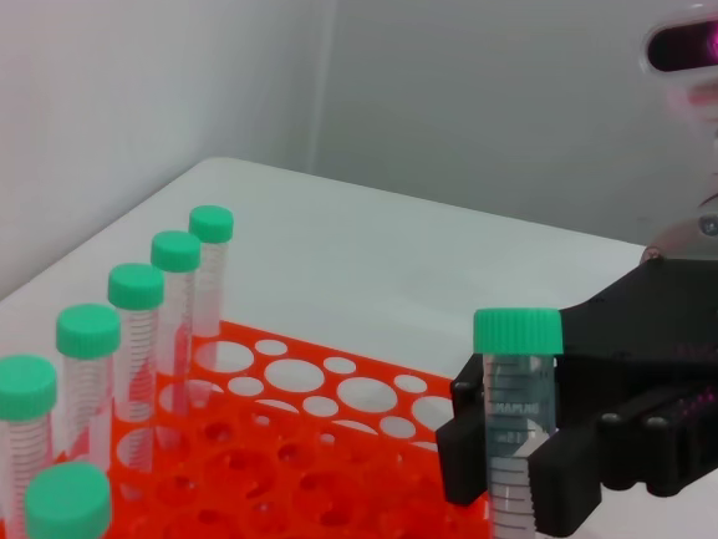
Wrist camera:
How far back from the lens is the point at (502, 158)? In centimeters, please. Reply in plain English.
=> 103.1 centimetres, roughly.
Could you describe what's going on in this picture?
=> A black gripper is holding a clear plastic tube with a green screw cap. Beside it, a bright red rack full of round holes has a row of similar green-capped tubes along its left side. The rack sits on a plain white surface with pale walls behind it.
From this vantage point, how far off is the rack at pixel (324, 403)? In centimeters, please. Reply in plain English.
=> Approximately 39.6 centimetres.
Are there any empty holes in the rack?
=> Yes, many of its holes are empty.
